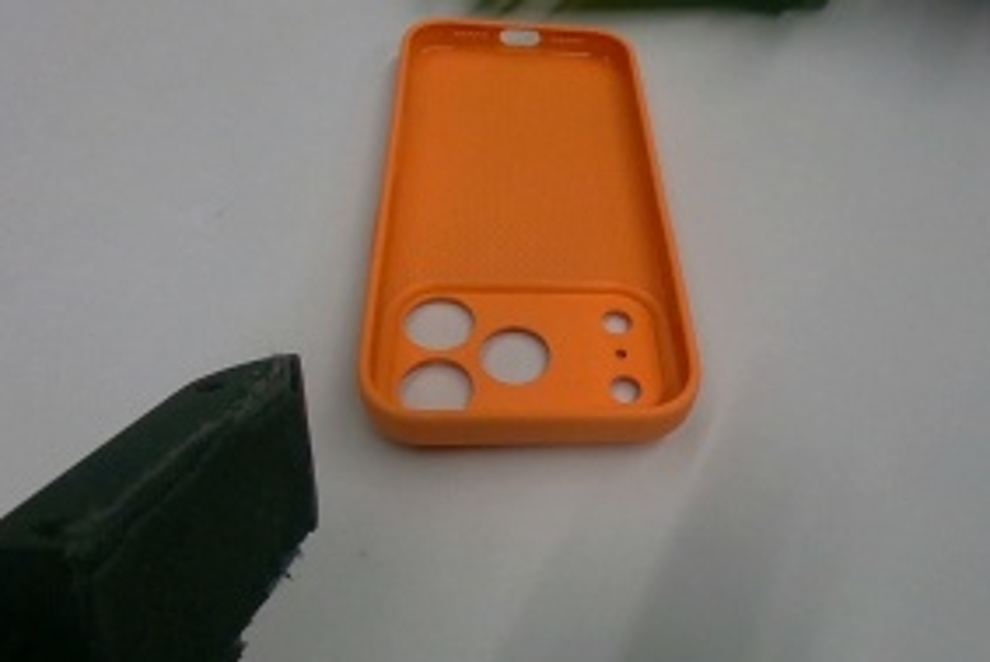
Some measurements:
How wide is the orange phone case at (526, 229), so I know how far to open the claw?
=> 7.6 centimeters
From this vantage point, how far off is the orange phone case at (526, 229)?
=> 20.6 centimeters
